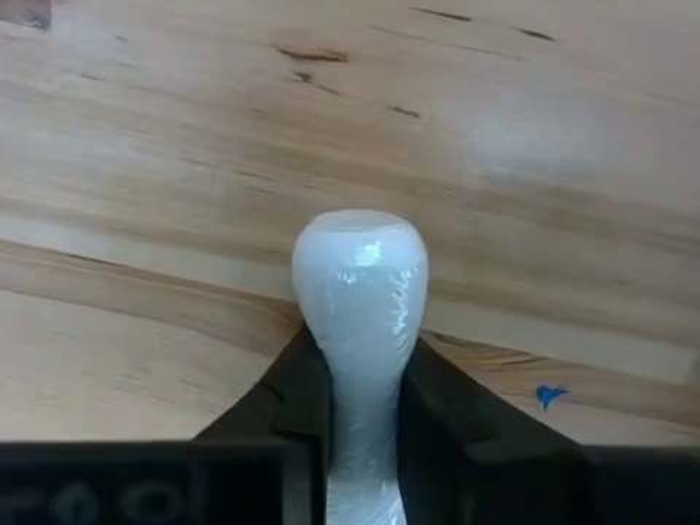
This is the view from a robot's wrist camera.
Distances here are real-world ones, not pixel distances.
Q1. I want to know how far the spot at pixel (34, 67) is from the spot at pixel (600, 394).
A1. 139 mm

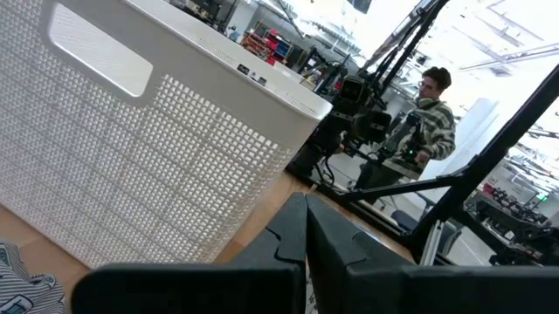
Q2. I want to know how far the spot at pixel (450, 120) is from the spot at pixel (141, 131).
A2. 2535 mm

